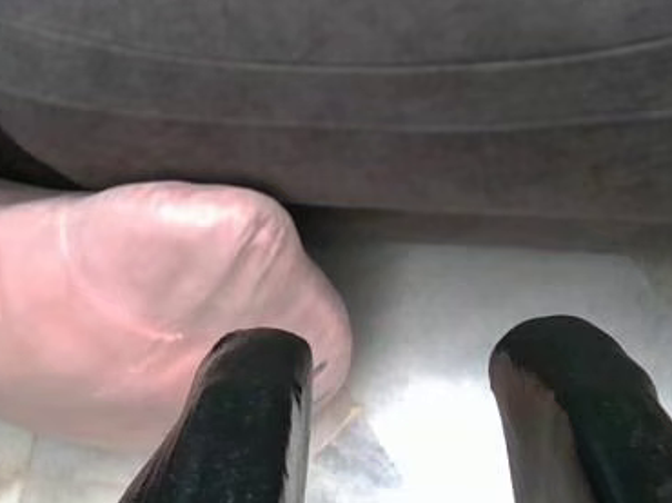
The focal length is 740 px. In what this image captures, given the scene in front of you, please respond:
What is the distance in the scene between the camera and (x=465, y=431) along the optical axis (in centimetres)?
65.5

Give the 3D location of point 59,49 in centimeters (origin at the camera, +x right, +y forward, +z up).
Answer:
(-14.4, 39.7, 10.4)

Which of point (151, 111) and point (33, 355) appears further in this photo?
point (33, 355)

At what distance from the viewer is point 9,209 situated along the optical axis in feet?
1.616

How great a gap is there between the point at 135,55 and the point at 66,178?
5.48 inches

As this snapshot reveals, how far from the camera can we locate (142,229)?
440mm

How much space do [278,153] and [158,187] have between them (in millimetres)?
76

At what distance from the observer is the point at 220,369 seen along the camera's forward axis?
84 millimetres

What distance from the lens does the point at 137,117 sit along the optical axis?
0.416m

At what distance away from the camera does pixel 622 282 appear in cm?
66.9

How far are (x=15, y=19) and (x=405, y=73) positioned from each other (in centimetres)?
20.6

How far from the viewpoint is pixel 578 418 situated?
71 millimetres

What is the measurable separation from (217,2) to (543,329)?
30.9 cm

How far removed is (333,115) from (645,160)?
16.4cm

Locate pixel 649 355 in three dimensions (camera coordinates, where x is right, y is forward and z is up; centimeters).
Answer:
(27.7, 63.7, -9.2)

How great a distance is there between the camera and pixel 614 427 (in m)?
0.068

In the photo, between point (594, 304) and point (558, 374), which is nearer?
point (558, 374)

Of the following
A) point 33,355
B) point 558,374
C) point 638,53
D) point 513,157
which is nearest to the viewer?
point 558,374

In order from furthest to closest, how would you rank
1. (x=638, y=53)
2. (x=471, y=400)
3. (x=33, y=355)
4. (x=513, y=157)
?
1. (x=471, y=400)
2. (x=33, y=355)
3. (x=513, y=157)
4. (x=638, y=53)

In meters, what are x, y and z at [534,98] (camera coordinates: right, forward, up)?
(0.095, 0.357, 0.073)

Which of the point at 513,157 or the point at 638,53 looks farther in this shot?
the point at 513,157

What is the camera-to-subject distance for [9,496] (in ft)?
2.466

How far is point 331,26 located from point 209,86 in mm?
75
